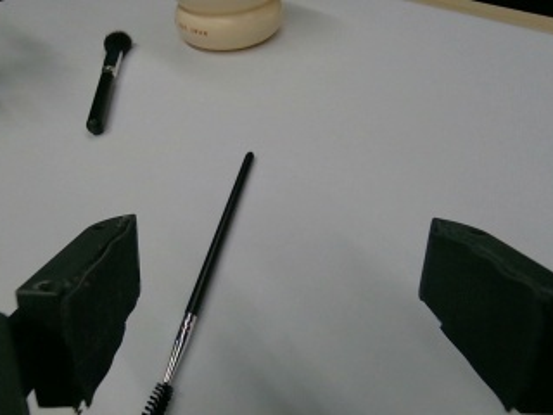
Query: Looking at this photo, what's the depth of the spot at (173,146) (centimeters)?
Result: 25.1
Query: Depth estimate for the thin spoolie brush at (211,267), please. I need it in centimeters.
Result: 18.2
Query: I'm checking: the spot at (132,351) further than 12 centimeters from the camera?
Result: Yes
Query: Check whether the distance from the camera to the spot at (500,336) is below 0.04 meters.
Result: No
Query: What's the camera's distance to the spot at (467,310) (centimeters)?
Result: 8.6
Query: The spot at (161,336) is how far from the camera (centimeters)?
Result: 16.0
